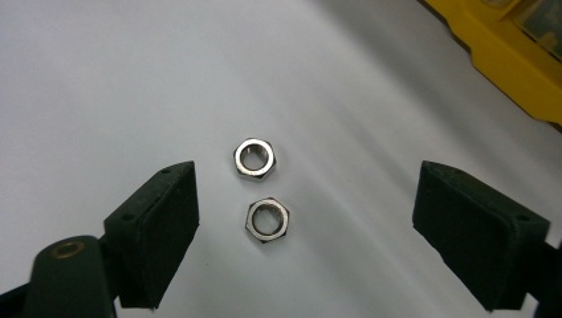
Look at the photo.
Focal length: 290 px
the nut seen at (269, 204) real width (m) = 0.022
camera-to-nut seen at (269, 204) distance (m) = 0.146
